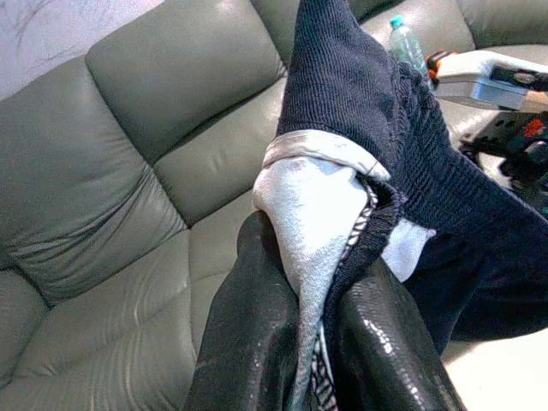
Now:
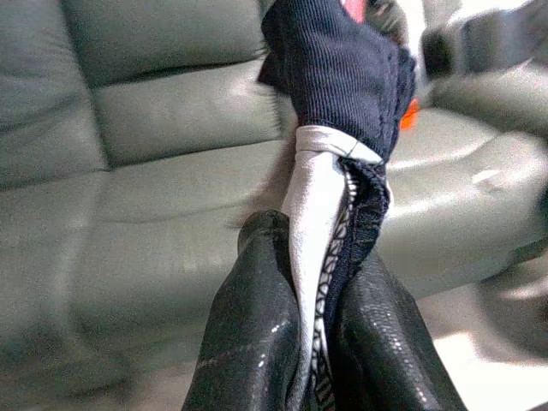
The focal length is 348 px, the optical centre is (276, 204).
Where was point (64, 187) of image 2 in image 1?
[159, 255]
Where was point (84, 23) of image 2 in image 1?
[128, 112]
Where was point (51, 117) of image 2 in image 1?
[130, 200]
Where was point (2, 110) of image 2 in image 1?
[94, 209]
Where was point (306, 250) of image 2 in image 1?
moved
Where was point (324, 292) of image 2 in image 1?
moved
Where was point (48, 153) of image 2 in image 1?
[137, 231]
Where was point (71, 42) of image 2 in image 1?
[124, 131]
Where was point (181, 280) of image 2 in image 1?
hidden
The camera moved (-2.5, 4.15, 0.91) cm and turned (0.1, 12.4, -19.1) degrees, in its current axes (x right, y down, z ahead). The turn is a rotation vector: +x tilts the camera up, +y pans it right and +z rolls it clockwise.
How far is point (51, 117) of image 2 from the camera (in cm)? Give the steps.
In image 1: (130, 200)
Lens distortion: small
Corrected for the turn = (130, 200) rotated by (-0.1, -12.4, 19.1) degrees = (43, 133)
Shift in y = 133 - 117 = 16 px
Pixels from centre = 133 - 204 = -71 px
Depth = (focal length · move down - pixels from centre · move ahead) / shift = (348 · 4.15 - (-71) · 0.91) / 16 = (1444.2 - (-64.61)) / 16 = 1508.81 / 16 = 94.3 cm
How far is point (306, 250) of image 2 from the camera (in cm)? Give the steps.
In image 1: it moved, so can't triangulate
Depth ≈ 6.4 cm
